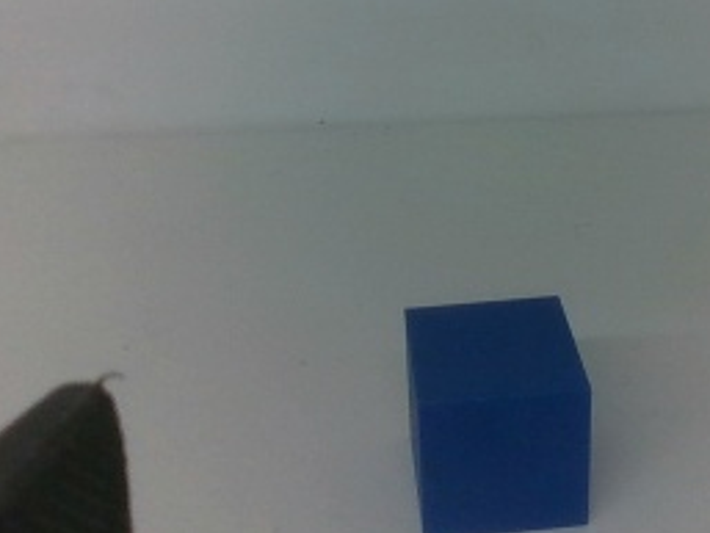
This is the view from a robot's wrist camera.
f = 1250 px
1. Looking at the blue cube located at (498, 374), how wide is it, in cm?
Approximately 5.0 centimetres.
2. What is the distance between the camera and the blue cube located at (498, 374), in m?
That's 0.360 metres.
